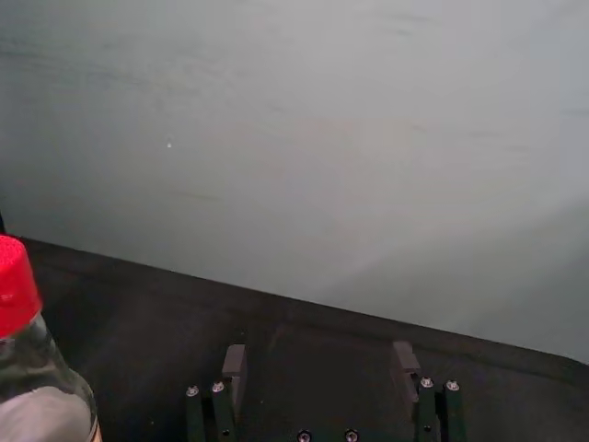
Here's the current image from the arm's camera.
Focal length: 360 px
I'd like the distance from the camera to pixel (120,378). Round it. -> 11 in
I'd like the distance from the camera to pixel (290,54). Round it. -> 21 in
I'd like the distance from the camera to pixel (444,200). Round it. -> 23 in
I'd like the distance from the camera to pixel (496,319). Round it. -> 27 in
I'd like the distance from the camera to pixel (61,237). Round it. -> 31 in
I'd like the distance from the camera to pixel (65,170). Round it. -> 28 in
